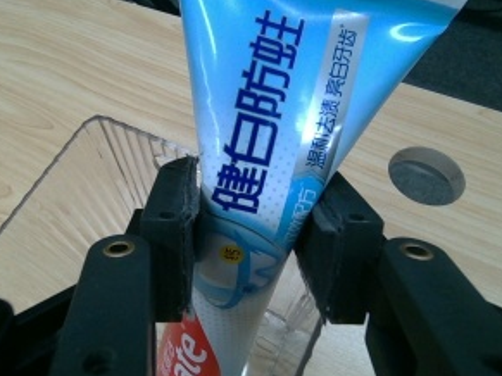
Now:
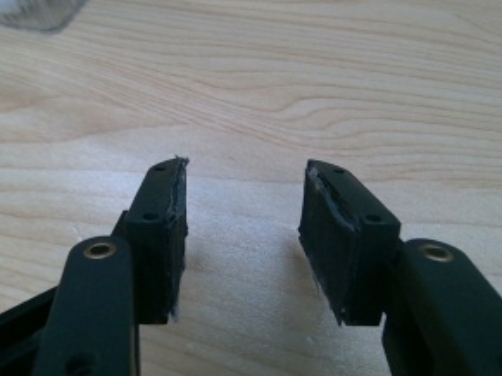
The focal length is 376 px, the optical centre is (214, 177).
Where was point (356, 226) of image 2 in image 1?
on the gripper
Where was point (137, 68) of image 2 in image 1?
out of view
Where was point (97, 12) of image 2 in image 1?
out of view
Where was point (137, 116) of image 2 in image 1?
out of view
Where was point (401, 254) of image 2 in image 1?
on the gripper
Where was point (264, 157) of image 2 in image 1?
out of view
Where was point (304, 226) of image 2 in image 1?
on the gripper
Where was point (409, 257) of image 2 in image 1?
on the gripper
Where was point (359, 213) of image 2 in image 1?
on the gripper
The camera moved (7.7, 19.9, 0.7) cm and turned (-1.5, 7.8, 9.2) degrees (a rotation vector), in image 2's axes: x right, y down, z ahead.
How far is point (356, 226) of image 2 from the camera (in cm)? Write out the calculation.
Match in image 1: it moves with the camera, so can't triangulate
Depth ~ 7.2 cm
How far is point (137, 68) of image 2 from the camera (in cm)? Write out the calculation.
Match in image 1: out of view, so can't triangulate
Depth ~ 16.0 cm
